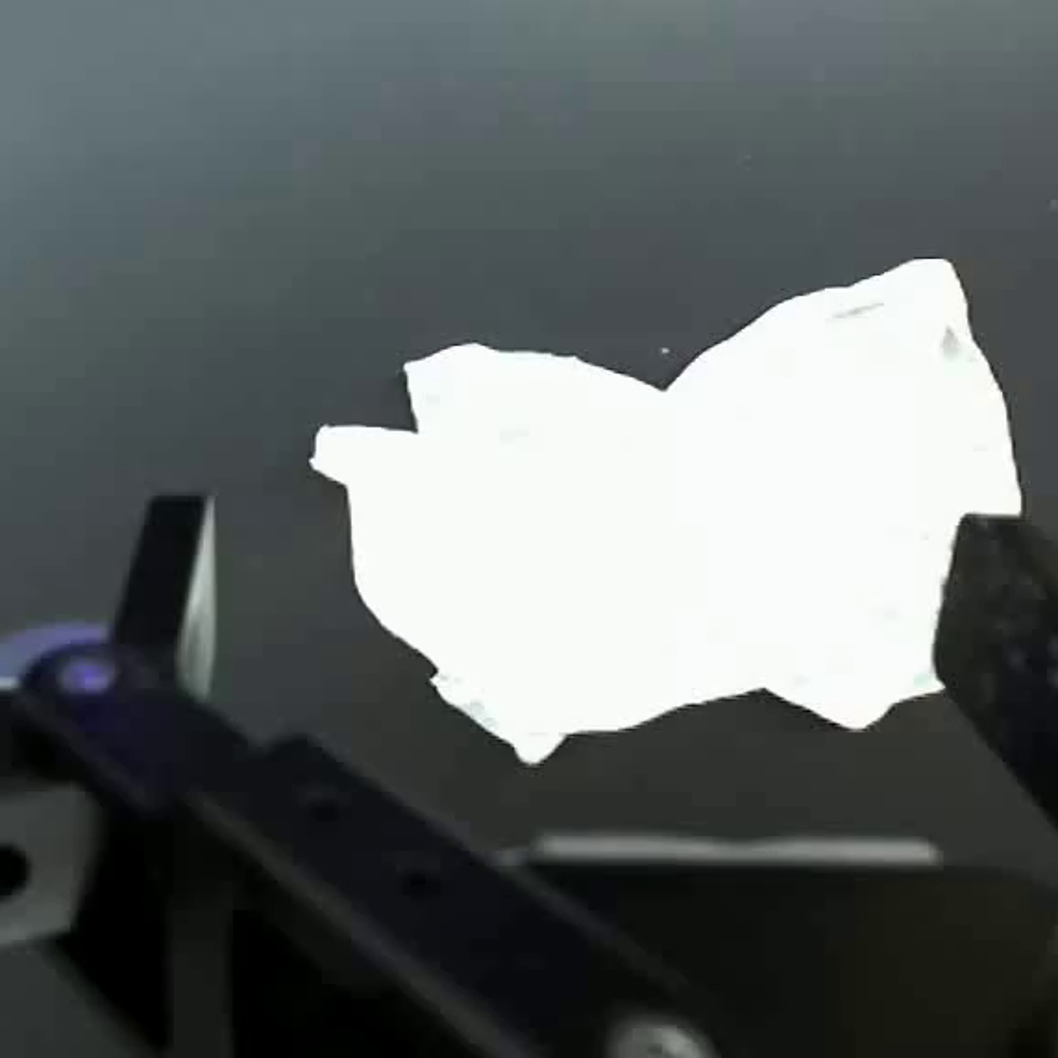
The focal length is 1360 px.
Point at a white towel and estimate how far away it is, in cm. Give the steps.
Pixel: (692, 524)
Edges: (362, 593), (1016, 471)
Span in pixels = √((1016 - 362)² + (593 - 471)²) = 665 px
Real span ≈ 24.2 cm
Distance = focal length × real span / span in pixels = 1360 × 24.2 / 665 = 49.5 cm
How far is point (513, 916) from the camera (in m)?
0.080
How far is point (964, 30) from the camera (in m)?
0.478
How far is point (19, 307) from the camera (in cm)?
51.0
